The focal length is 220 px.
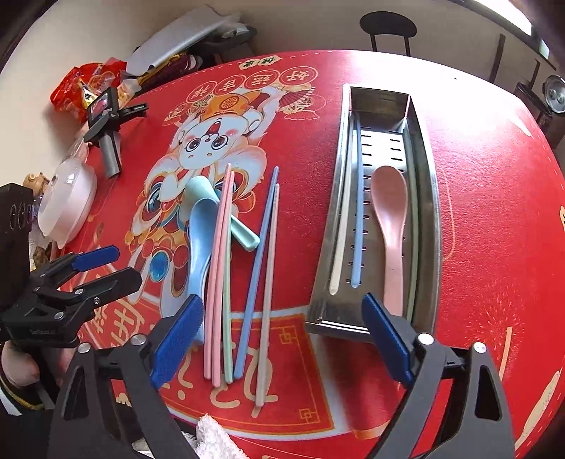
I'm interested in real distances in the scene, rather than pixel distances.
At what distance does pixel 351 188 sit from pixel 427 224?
86 millimetres

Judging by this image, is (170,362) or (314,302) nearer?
(170,362)

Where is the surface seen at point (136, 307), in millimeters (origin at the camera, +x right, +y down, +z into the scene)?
(-189, 94, 227)

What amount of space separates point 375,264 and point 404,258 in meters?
0.030

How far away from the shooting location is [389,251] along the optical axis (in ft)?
0.543

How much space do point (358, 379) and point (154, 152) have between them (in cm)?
45.3

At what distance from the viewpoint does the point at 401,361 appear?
0.063 metres

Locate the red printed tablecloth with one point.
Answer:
(494,247)

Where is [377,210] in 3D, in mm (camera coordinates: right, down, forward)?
(90, -23, 188)

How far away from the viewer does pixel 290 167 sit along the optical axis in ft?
0.799

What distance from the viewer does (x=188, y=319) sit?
9.6cm

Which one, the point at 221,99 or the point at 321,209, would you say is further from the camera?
the point at 221,99

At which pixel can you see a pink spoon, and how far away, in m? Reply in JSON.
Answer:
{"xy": [390, 226], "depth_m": 0.178}

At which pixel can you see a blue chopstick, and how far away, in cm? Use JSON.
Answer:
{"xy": [256, 272], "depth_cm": 20.3}

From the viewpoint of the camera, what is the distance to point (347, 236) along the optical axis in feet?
0.649

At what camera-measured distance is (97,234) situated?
30.5 centimetres

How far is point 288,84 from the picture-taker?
31.6 cm

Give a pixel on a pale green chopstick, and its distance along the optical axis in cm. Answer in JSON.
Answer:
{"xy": [227, 300], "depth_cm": 19.6}

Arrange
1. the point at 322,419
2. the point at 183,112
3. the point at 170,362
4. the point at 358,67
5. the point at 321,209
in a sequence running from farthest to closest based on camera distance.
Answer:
the point at 183,112, the point at 358,67, the point at 321,209, the point at 322,419, the point at 170,362

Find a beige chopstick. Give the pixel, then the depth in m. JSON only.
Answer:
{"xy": [268, 293], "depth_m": 0.193}

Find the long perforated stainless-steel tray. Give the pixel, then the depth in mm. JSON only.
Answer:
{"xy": [429, 198], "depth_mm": 164}

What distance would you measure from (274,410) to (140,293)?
0.693 ft

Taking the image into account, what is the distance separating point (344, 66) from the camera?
311 mm
